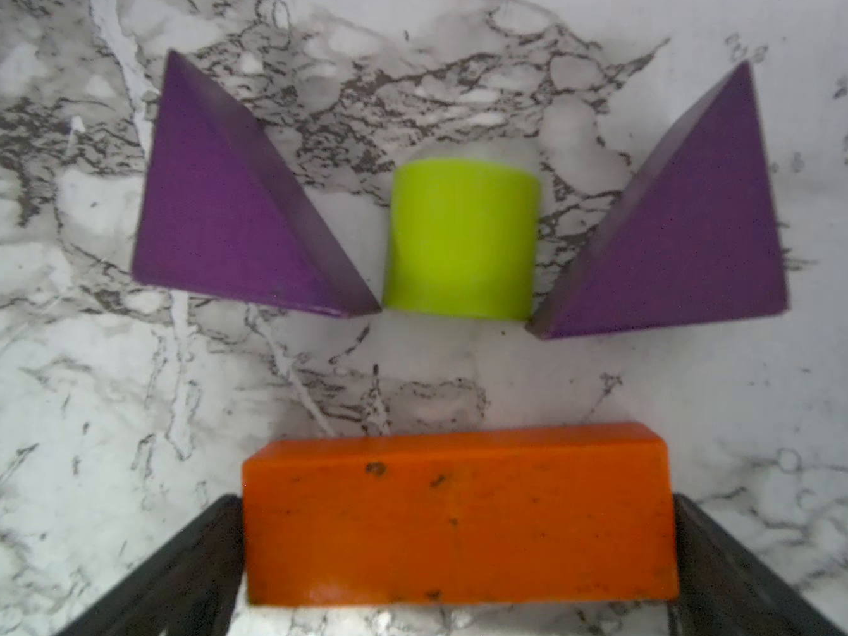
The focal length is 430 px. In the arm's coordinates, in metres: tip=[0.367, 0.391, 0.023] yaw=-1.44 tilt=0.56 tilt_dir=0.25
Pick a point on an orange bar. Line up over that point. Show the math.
Orange bar: pixel (456, 528)
Where the gripper would land: (460, 530)
Offset right in the image ≈ 0.000 m
Offset up in the image ≈ 0.004 m
Image right, in the arm's axes = (cos(yaw), sin(yaw)) = (cos(-1.44), sin(-1.44)) = (0.130, -0.991)
Image up, in the arm's axes = (-sin(yaw), cos(yaw)) = (0.991, 0.130)
Move = offset right × image right + offset up × image up = 0.000 × (0.130, -0.991) + 0.004 × (0.991, 0.130) = (0.004, 0.001) m
New position = tip + move = (0.367, 0.391) + (0.004, 0.001) = (0.371, 0.392) m
Distance to move = √(0.004² + 0.001²) = 0.004 m
Lined up to begin with (within 0.02 m)? 0.004 < 0.02, so yes
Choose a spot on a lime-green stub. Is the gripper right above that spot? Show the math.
Lime-green stub: pixel (464, 238)
Where the gripper would land: (460, 530)
Offset right in the image ≈ 0.001 m
Offset up in the image ≈ 0.058 m
Image right, in the arm's axes = (cos(yaw), sin(yaw)) = (cos(-1.44), sin(-1.44)) = (0.130, -0.991)
Image up, in the arm's axes = (-sin(yaw), cos(yaw)) = (0.991, 0.130)
Move = offset right × image right + offset up × image up = 0.001 × (0.130, -0.991) + 0.058 × (0.991, 0.130) = (0.058, 0.007) m
New position = tip + move = (0.367, 0.391) + (0.058, 0.007) = (0.425, 0.398) m
Distance to move = √(0.058² + 0.007²) = 0.058 m
Lined up (within 0.02 m)? 0.058 ≥ 0.02, so no
